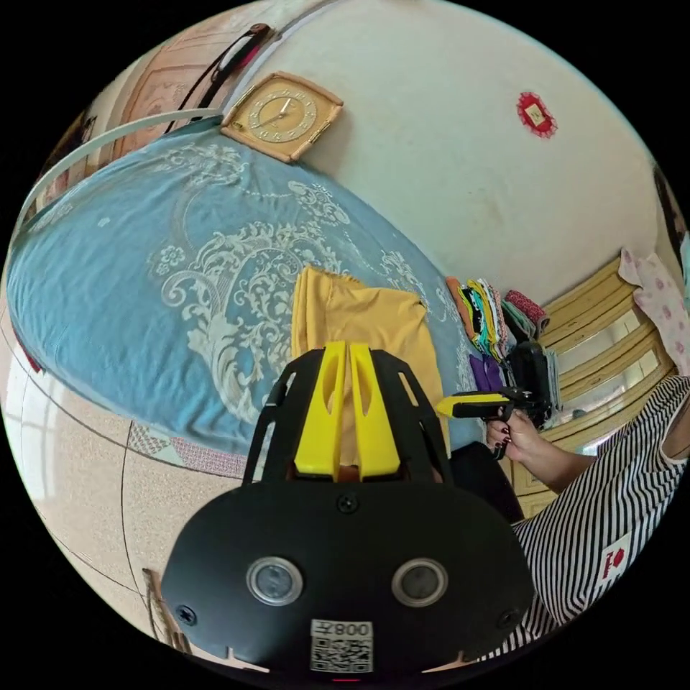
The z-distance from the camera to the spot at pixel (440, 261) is 1.085 m.
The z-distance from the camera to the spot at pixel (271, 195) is 0.412 m.
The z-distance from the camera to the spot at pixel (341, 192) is 0.689 m.
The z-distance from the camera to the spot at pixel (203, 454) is 0.517 m.
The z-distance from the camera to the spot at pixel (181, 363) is 0.179 m.
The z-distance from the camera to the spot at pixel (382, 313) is 0.434 m.
